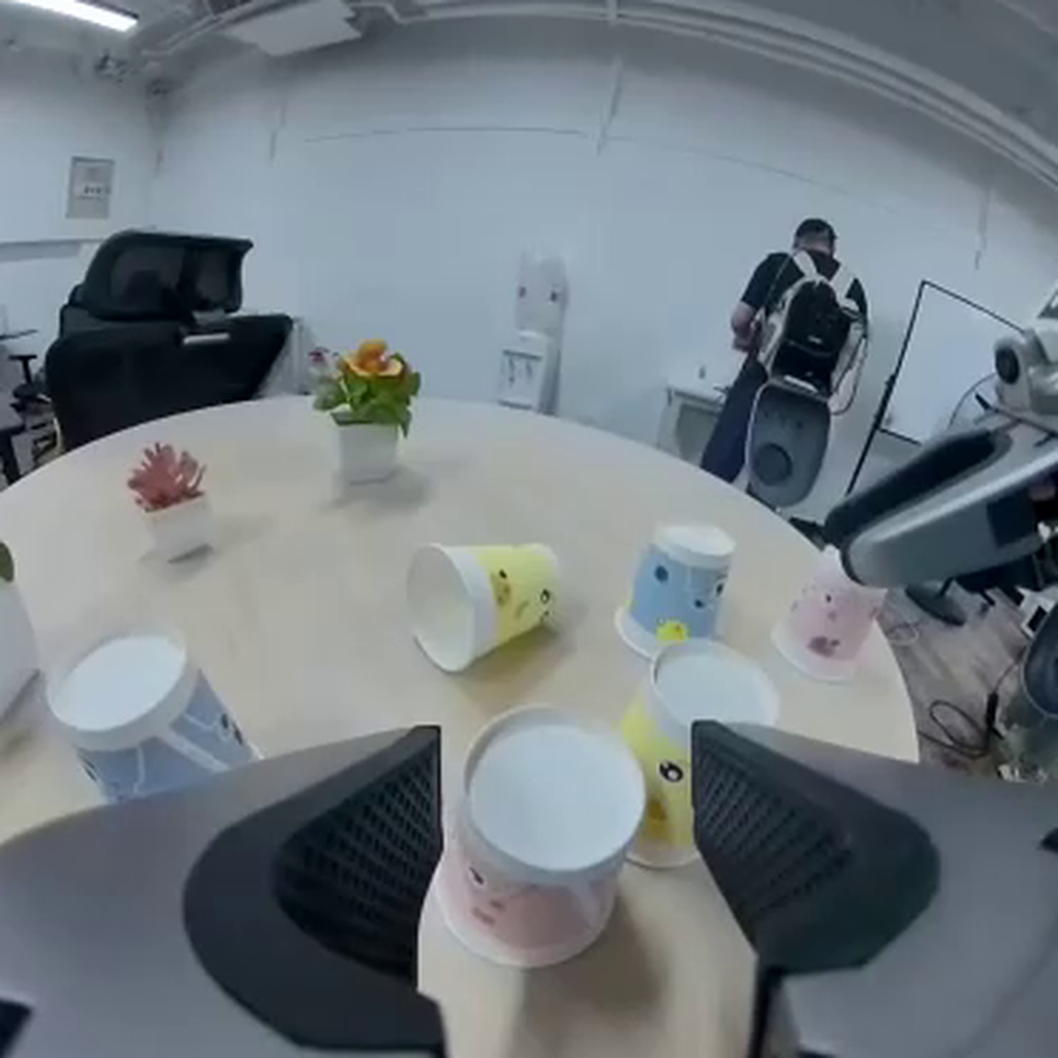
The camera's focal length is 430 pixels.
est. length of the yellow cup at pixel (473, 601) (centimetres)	9.0
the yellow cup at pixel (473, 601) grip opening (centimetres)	6.0
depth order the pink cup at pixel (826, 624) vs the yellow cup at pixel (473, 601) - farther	pink cup
